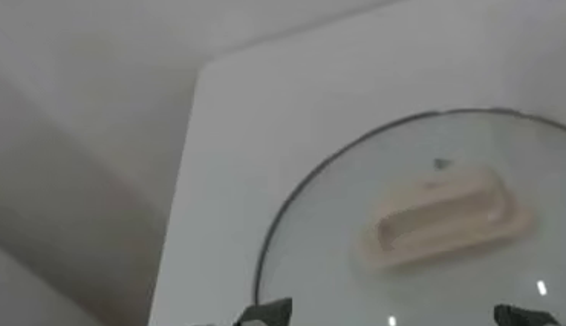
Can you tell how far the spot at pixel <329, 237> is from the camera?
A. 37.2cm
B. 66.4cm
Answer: A
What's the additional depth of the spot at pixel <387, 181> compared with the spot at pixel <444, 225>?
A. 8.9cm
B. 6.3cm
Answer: A
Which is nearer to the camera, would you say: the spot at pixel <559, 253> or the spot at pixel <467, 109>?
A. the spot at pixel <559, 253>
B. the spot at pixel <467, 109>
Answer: A
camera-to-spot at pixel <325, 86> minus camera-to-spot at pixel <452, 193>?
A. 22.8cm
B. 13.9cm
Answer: A
